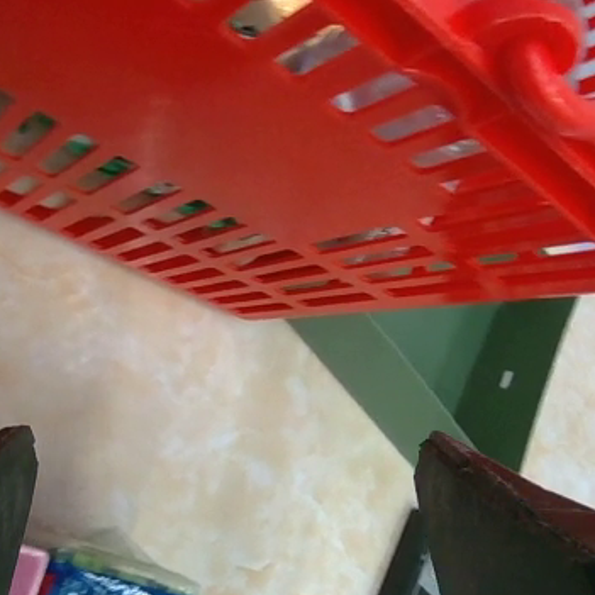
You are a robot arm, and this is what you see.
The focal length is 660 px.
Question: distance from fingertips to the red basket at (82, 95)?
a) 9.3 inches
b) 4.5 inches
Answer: b)

